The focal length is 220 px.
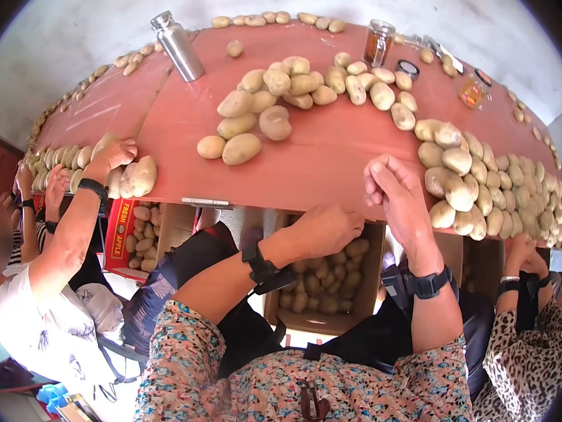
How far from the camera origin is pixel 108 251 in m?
0.60

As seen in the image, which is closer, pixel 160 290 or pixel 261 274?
pixel 261 274

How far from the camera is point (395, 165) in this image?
0.800 ft

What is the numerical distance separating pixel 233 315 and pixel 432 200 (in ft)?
1.61

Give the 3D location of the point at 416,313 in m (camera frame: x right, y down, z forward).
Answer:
(0.210, 0.153, 0.256)

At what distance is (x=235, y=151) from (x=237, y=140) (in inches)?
0.92

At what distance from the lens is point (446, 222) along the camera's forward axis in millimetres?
329

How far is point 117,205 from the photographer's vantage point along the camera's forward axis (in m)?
0.65

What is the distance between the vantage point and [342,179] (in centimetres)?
39.6

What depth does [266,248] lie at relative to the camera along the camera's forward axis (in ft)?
0.98

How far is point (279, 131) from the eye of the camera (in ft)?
1.28

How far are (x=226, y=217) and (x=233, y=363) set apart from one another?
547mm

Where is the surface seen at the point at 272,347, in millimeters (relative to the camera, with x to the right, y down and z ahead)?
(-18, 307, 419)

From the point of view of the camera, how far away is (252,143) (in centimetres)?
39.1

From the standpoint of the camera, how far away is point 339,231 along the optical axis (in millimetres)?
296

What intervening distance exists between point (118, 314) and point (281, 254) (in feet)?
1.66

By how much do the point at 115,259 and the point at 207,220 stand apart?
1.352 feet

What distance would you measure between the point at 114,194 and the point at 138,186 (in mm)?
114

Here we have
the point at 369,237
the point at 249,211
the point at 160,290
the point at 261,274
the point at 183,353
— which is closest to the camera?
the point at 183,353

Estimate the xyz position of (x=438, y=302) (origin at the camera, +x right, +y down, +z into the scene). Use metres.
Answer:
(0.226, 0.124, 0.226)

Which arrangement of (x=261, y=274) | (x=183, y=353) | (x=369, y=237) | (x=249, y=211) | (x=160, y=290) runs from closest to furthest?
(x=183, y=353) < (x=261, y=274) < (x=160, y=290) < (x=369, y=237) < (x=249, y=211)

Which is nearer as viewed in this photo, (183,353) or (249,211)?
(183,353)

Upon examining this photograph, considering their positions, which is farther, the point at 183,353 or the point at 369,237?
the point at 369,237
